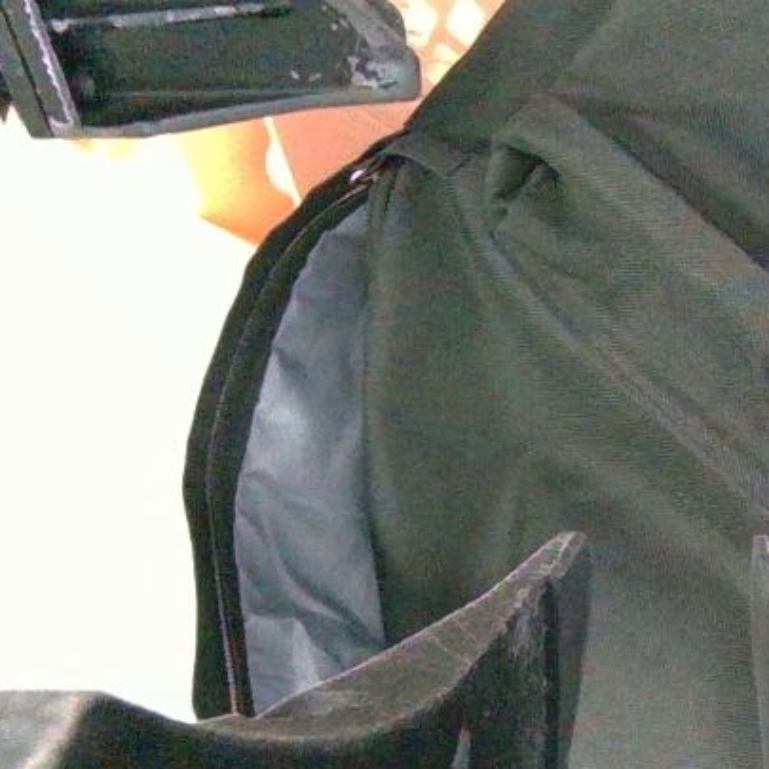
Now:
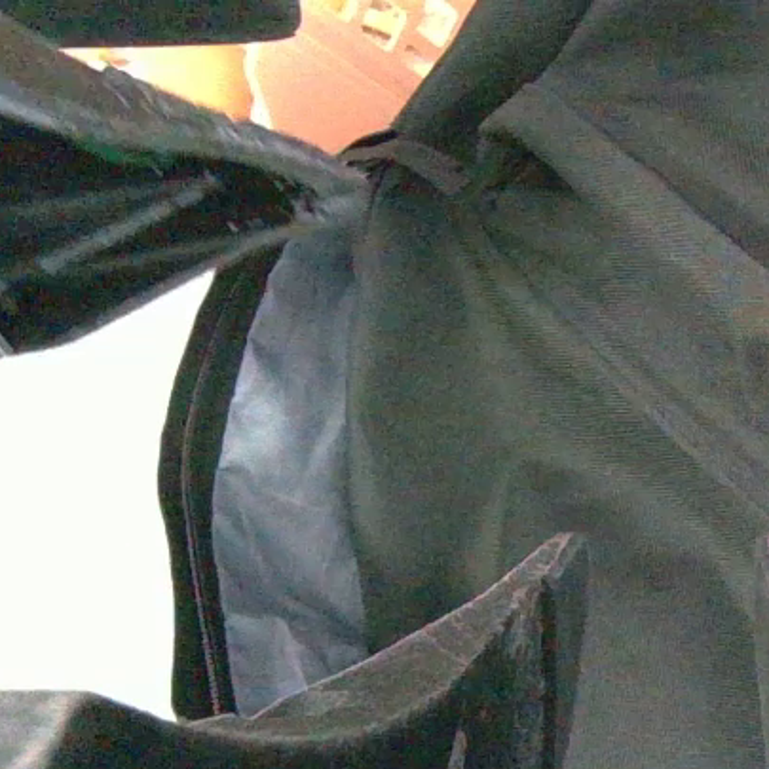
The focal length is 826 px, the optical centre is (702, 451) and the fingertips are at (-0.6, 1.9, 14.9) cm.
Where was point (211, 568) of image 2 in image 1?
[232, 568]
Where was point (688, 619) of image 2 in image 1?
[693, 619]
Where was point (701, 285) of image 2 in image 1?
[712, 295]
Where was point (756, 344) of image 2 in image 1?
[766, 353]
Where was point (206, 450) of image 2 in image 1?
[230, 456]
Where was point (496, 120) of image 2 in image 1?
[509, 128]
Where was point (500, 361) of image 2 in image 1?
[512, 365]
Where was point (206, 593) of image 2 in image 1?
[227, 591]
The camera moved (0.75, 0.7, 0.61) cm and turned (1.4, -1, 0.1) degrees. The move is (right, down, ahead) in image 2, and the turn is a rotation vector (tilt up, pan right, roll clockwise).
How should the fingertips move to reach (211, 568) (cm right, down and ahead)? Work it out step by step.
Same point in image 1: (232, 568)
Lens distortion: small
With the camera's turn undone = (232, 568) rotated by (-1.4, 1, -0.1) degrees = (249, 588)
Shift in x = 249 − 211 = 38 px
Pixels from centre = 249 − 702 = -453 px
Depth = (focal length × move right − pixels from centre × move ahead) / shift = (826 × 0.75 − (-453) × 0.61) / 38 = (619.5 − (-276.33)) / 38 = 895.83 / 38 = 23.6 cm
Right of the camera ≈ -14.2 cm
Down from the camera ≈ 3.4 cm
Offset = (right, down, depth) − fingertips = (-14.2, 3.4, 23.6) − (-0.6, 1.9, 14.9) = (-13.6, 1.5, 8.7) cm
Is that point where the fingertips would close? no
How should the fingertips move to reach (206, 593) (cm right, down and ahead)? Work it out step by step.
Same point in image 1: (227, 591)
Lens distortion: small
With the camera's turn undone = (227, 591) rotated by (-1.4, 1, -0.1) degrees = (244, 611)
Shift in x = 244 − 206 = 38 px
Pixels from centre = 244 − 702 = -458 px
Depth = (focal length × move right − pixels from centre × move ahead) / shift = (826 × 0.75 − (-458) × 0.61) / 38 = (619.5 − (-279.38)) / 38 = 898.88 / 38 = 23.7 cm
Right of the camera ≈ -14.4 cm
Down from the camera ≈ 4.1 cm
Offset = (right, down, depth) − fingertips = (-14.4, 4.1, 23.7) − (-0.6, 1.9, 14.9) = (-13.8, 2.2, 8.8) cm
Is that point where the fingertips would close? no
